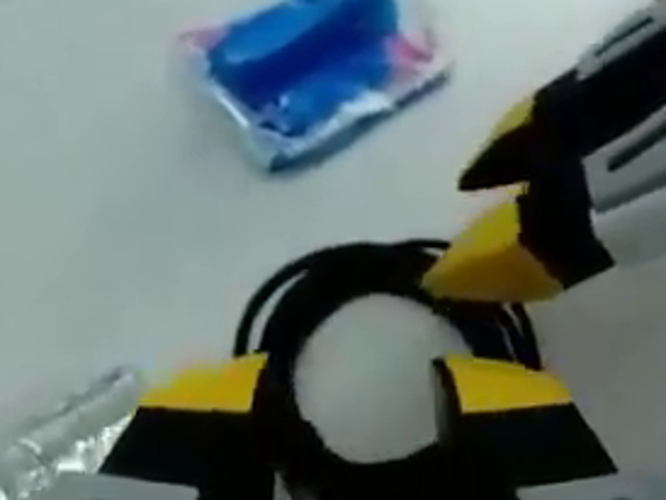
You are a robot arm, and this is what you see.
Relative to the camera, the spot at pixel (x=523, y=268) sits at a depth of 0.137m.
In camera coordinates, the spot at pixel (x=441, y=231) has a depth of 0.221m.
From the lens, the spot at pixel (x=577, y=428) is about 0.088m away.
Checking the spot at pixel (x=448, y=74) against the spot at pixel (x=526, y=387), the one with less depth is the spot at pixel (x=526, y=387).
From the spot at pixel (x=526, y=387) to the spot at pixel (x=256, y=331) it is 0.109m.
